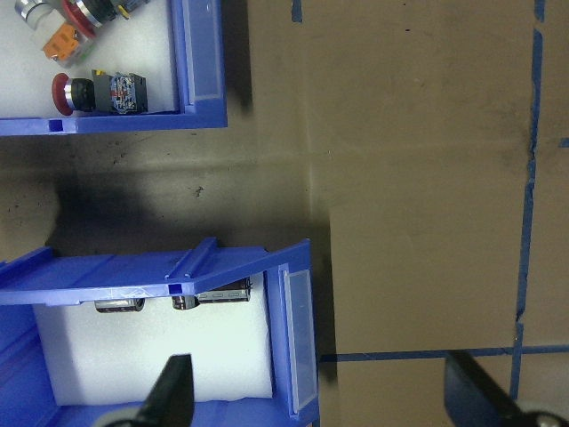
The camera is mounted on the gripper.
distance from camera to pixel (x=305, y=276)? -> 375 mm
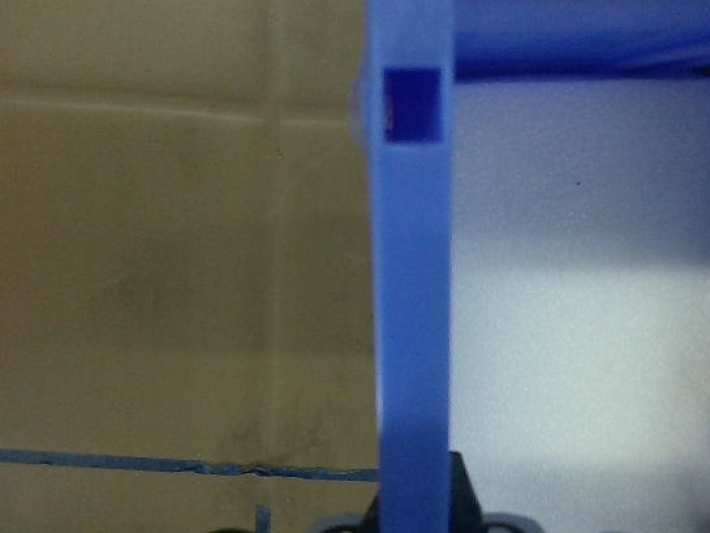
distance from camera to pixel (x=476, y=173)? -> 221 mm
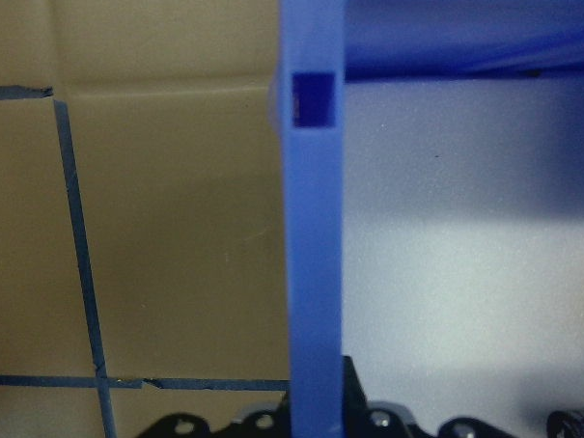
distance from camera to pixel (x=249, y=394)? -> 360 mm
